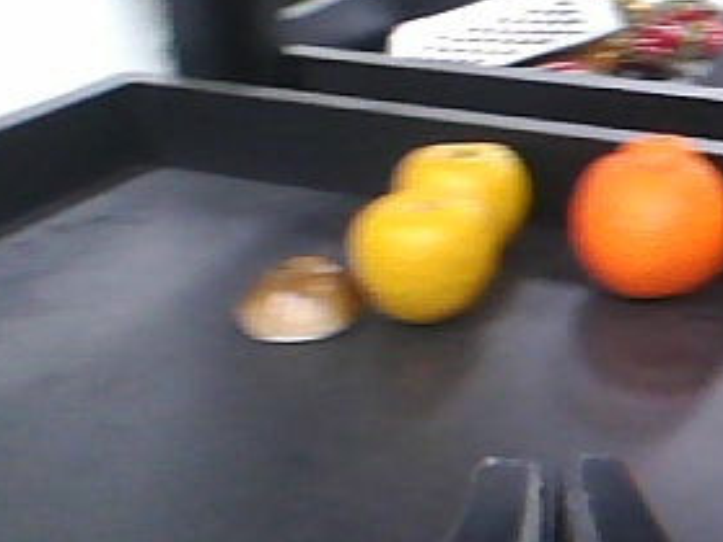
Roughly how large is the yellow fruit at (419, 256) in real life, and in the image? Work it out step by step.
True size ≈ 8.7 cm
Edges: (348, 256), (498, 256)
Apparent size = 498 − 348 = 150 px
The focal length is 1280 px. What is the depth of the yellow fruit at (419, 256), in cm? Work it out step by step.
Depth = focal length × true size / apparent size = 1280 × 8.7 / 150 = 74.2 cm
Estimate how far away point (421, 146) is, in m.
0.899
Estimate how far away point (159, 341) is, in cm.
72.6
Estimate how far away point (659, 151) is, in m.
0.757
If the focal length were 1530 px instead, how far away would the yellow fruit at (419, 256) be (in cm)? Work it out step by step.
Depth = focal length × true size / apparent size = 1530 × 8.7 / 150 = 88.7 cm
